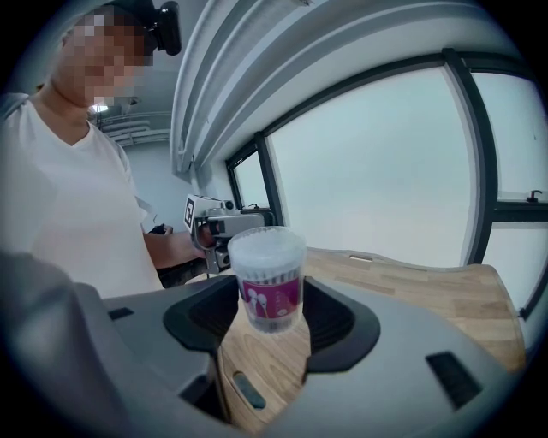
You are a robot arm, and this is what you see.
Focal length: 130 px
dist pixel (x=311, y=283) to the container at pixel (x=266, y=275) = 3.3 cm
the container at pixel (x=266, y=275) depth (from camera) = 7.1 cm
distant one of pixel (x=264, y=128), pixel (x=345, y=140) = pixel (x=264, y=128)
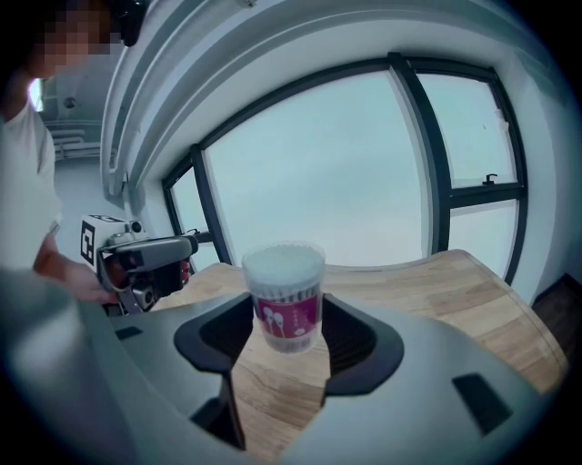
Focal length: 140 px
dist pixel (x=194, y=269) to the cotton swab container at pixel (x=285, y=305) = 217.6 cm
the cotton swab container at pixel (x=285, y=305) depth (from camera) = 7.6 cm
distant one of pixel (x=413, y=172), pixel (x=220, y=309) = pixel (x=413, y=172)
